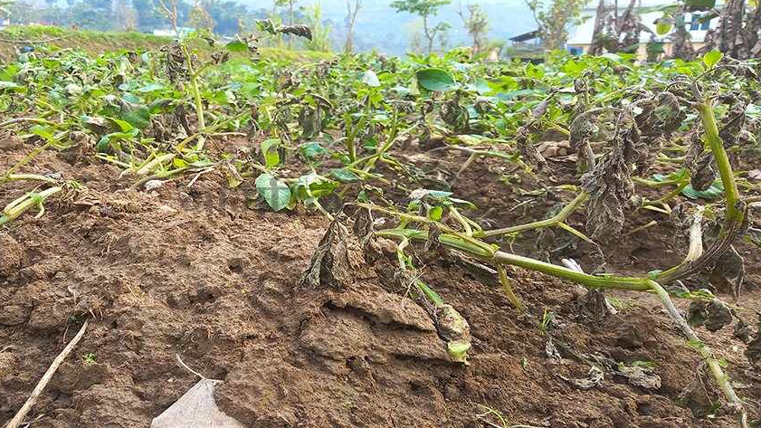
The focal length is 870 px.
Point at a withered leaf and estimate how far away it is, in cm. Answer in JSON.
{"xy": [333, 258], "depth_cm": 77.3}
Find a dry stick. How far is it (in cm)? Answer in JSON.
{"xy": [42, 383], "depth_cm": 75.8}
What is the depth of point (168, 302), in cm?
78.5
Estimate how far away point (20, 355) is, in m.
0.78
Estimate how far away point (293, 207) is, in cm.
86.2
